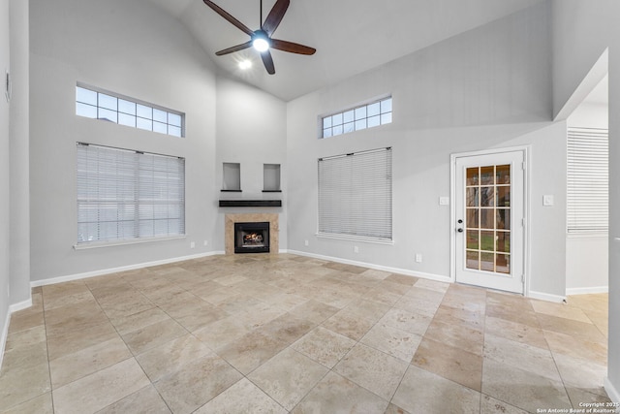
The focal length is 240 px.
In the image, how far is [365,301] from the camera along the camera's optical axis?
307 centimetres

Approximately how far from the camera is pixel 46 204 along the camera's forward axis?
3.62 meters

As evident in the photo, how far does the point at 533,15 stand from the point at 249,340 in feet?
16.6

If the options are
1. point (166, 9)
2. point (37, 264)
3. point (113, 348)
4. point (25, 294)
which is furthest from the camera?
point (166, 9)

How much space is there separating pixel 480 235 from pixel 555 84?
2003 mm

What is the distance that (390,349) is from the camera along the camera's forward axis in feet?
6.73

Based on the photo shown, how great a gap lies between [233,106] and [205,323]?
4.95 m

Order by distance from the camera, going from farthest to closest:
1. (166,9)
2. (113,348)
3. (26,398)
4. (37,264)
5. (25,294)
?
1. (166,9)
2. (37,264)
3. (25,294)
4. (113,348)
5. (26,398)

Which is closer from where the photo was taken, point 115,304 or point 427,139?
point 115,304

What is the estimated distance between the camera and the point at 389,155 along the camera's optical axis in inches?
171

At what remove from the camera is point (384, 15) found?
370 cm

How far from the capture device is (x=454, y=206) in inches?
144

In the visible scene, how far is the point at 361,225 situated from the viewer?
15.7 ft

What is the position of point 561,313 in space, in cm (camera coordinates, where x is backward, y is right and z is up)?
(-273, 284, -120)

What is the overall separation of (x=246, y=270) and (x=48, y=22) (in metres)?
4.87

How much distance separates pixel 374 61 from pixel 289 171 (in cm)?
291

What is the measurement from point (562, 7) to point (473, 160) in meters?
1.76

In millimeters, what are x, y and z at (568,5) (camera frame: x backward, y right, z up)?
(-2391, 2552, 1991)

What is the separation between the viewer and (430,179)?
388cm

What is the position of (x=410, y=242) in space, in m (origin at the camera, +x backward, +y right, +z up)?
(-4.11, 1.71, -0.61)

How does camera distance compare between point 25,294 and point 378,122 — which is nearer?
point 25,294

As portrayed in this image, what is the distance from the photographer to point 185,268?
14.9ft

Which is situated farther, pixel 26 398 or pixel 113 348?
pixel 113 348
